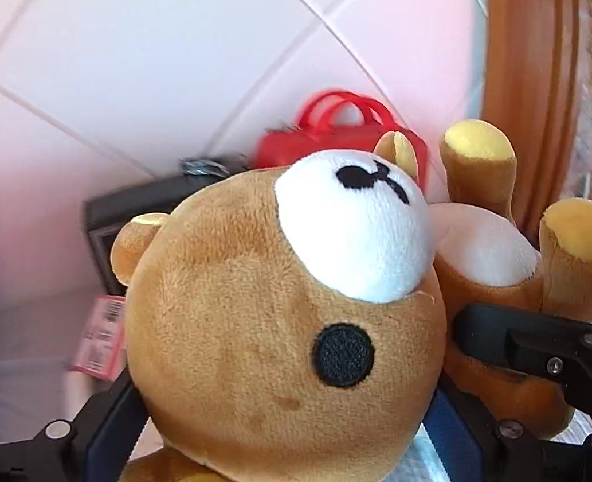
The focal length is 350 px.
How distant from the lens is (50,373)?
39.8cm

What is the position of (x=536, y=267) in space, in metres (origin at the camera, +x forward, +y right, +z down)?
(0.115, 0.094, 0.009)

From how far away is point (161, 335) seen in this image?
3.46 inches

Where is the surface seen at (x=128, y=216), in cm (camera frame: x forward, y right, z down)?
(44.6, -23.1, -3.6)

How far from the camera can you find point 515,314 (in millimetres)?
96

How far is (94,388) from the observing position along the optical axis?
364 millimetres

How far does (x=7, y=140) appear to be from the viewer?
0.408 m

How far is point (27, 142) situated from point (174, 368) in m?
0.560

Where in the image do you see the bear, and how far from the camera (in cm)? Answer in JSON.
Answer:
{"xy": [282, 332], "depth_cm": 8.4}

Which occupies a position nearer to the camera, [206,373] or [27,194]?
[206,373]

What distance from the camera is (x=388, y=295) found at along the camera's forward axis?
87mm

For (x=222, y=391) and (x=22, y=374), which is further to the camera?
(x=22, y=374)

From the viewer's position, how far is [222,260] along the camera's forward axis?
0.092 m

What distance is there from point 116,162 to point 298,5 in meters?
0.420

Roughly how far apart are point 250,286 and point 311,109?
53.6cm

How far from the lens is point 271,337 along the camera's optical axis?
3.33 inches

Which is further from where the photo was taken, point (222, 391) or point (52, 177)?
point (52, 177)

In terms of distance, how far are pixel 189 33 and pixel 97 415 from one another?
56.8cm
